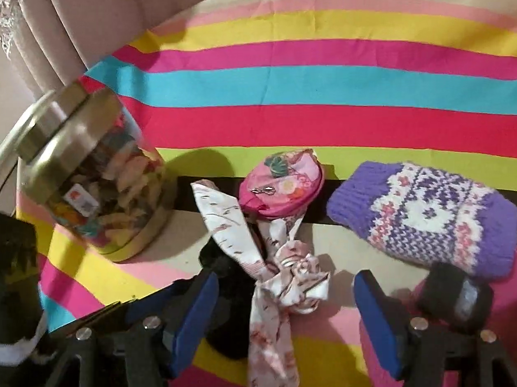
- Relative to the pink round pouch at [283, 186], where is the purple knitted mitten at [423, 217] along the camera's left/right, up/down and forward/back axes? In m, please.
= right: 0.081, then down: 0.021, then back: 0.064
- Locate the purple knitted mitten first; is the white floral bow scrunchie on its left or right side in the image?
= left
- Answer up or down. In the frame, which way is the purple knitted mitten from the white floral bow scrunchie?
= up
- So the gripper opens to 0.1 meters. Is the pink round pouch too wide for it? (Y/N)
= N.
